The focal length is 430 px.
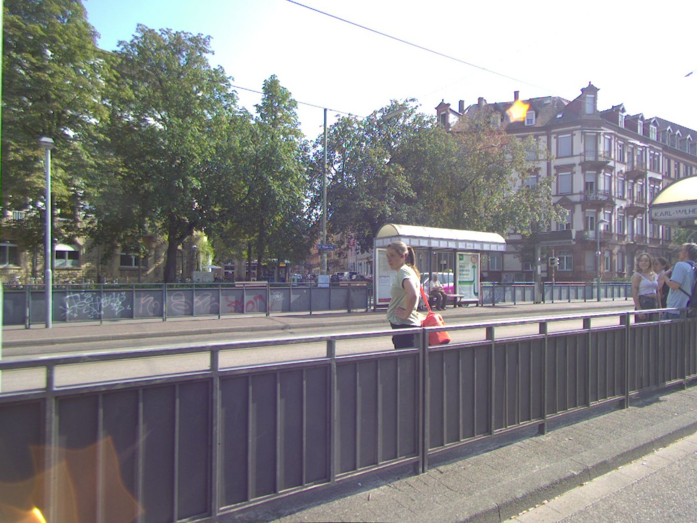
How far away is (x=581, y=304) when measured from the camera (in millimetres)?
18698

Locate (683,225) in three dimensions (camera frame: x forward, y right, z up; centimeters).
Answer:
(841, 651, 68)

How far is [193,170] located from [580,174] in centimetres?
3691

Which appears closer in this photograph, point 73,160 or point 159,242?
point 73,160

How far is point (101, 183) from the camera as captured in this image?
1787cm

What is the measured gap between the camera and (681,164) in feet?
178

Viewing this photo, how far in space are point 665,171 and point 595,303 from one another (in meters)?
43.5

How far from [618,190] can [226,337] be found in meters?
48.2

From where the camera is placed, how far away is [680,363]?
17.5 feet

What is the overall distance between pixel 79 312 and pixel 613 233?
48.0m

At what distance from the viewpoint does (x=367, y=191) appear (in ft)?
88.3

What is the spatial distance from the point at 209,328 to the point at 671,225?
386 inches

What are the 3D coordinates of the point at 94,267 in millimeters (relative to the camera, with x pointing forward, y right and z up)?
(34314, -20460, -489)

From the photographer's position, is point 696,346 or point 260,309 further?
point 260,309

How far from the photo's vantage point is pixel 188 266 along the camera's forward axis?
130 ft

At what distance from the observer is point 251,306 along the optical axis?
12.4 meters

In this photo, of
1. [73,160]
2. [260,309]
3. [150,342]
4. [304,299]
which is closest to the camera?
[150,342]

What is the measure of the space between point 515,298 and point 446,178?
13.9 meters

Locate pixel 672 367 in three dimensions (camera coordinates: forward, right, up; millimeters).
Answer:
(5190, 3899, -1223)

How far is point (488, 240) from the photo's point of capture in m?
16.0

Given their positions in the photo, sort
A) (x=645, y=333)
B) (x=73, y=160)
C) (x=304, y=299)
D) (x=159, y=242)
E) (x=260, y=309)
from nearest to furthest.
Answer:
1. (x=645, y=333)
2. (x=260, y=309)
3. (x=304, y=299)
4. (x=73, y=160)
5. (x=159, y=242)

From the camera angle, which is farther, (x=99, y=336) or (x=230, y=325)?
(x=230, y=325)

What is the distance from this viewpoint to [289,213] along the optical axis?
25.3 metres
